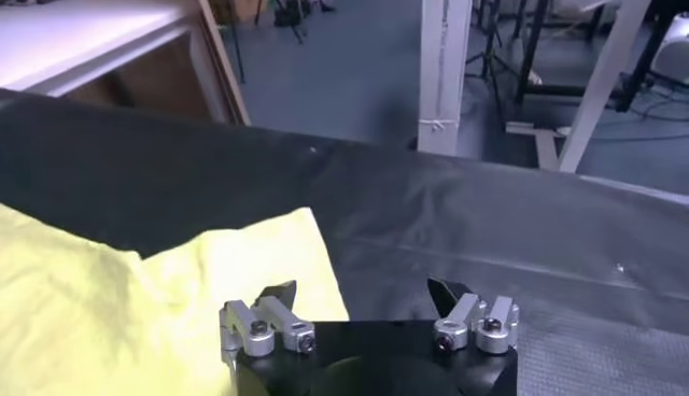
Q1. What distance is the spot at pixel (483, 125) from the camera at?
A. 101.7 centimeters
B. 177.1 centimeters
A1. B

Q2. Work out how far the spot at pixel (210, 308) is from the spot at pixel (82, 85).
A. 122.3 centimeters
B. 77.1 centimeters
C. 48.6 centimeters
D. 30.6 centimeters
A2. B

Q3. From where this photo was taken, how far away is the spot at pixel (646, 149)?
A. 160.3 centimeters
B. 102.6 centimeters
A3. A

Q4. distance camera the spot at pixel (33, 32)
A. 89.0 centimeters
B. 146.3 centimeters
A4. A

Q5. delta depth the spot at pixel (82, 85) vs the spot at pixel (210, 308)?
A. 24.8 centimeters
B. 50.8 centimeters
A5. B

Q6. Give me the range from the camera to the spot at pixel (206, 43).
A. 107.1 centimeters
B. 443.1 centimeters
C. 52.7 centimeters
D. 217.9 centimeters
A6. A

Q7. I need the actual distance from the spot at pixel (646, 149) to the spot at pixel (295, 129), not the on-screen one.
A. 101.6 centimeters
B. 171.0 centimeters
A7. B

